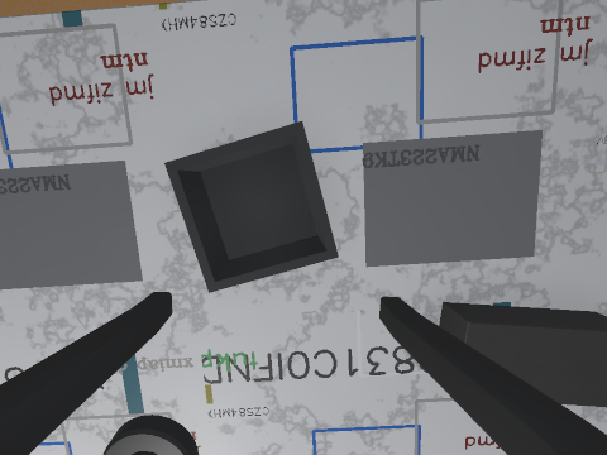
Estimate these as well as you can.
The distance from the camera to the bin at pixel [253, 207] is 0.261 meters.
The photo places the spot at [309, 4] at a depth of 0.242 meters.
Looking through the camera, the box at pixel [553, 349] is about 0.261 meters away.
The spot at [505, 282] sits 0.293 meters from the camera.
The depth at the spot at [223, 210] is 0.260 meters.
